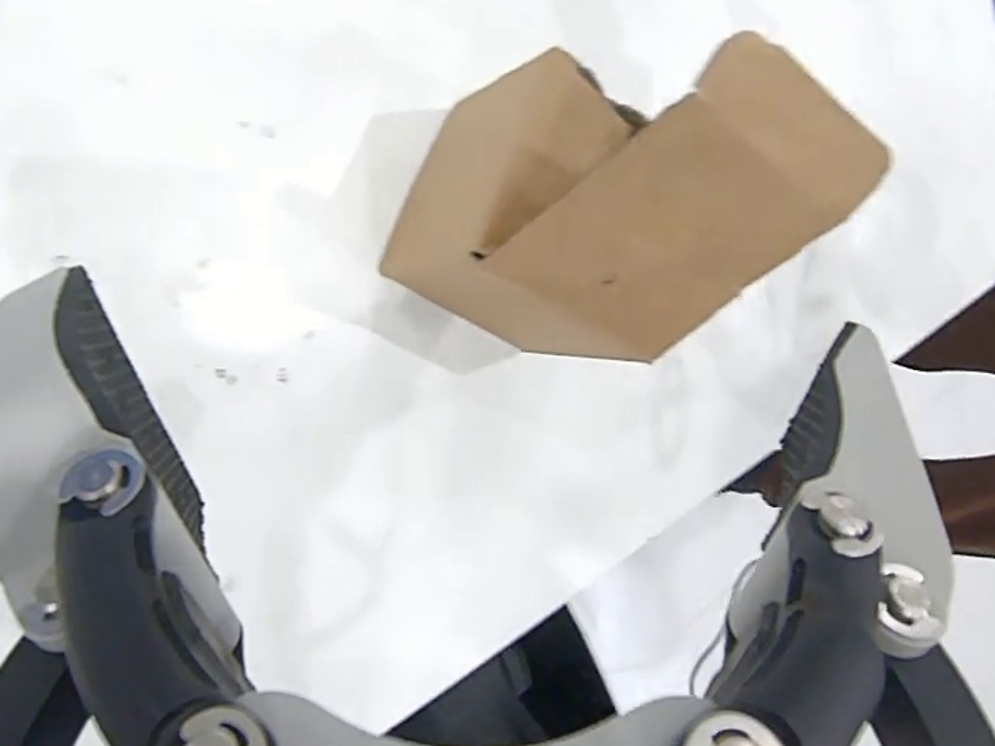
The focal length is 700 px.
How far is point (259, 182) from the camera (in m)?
0.260
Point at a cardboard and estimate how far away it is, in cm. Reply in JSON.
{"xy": [565, 228], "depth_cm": 20.5}
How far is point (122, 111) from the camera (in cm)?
23.7
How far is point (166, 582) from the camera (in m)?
0.081
